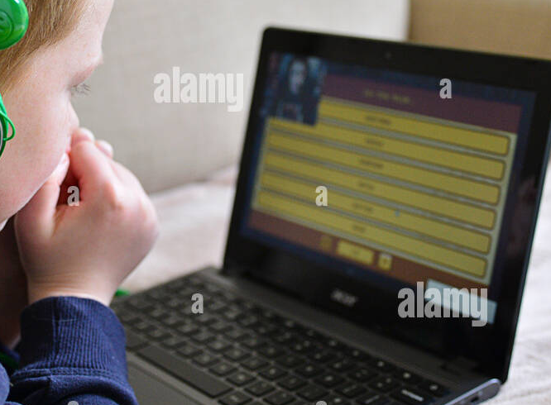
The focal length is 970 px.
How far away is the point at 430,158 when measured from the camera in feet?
2.90

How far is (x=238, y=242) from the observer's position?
1.04 m

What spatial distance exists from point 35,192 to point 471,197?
377 millimetres

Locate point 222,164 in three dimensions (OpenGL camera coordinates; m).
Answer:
(-0.08, 0.05, -1.38)

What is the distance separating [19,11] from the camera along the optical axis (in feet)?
1.73

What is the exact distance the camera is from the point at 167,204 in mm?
1287

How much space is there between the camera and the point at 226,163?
1388 mm

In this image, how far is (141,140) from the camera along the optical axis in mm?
1245

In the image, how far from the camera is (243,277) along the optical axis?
1034mm

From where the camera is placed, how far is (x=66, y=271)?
30.3 inches

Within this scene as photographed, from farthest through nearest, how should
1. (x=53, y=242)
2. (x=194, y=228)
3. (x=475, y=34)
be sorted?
(x=475, y=34) → (x=194, y=228) → (x=53, y=242)

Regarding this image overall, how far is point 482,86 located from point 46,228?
39 cm

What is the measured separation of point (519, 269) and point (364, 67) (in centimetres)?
25

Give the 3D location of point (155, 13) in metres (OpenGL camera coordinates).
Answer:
(-0.16, 0.25, -1.24)

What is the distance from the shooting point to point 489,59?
848 millimetres

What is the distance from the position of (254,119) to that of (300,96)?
0.07 meters

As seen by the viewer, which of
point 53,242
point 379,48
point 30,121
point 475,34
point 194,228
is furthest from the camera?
point 475,34

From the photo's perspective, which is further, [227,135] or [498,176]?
[227,135]

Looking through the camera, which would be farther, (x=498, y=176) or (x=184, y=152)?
(x=184, y=152)

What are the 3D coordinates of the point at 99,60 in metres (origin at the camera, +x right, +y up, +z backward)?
(-0.13, 0.10, -0.69)

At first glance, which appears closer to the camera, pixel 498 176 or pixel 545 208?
pixel 498 176

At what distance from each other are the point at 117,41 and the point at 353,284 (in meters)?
0.48

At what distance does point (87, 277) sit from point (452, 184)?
1.08 ft
